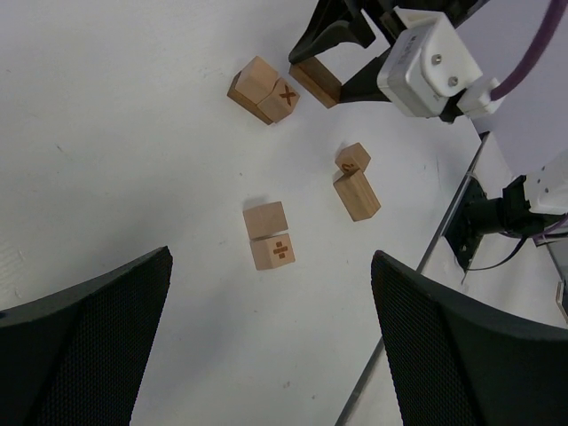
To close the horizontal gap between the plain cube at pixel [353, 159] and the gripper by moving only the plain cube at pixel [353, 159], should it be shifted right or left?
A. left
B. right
A
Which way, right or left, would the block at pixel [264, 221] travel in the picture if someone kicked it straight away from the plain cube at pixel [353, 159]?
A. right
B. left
B
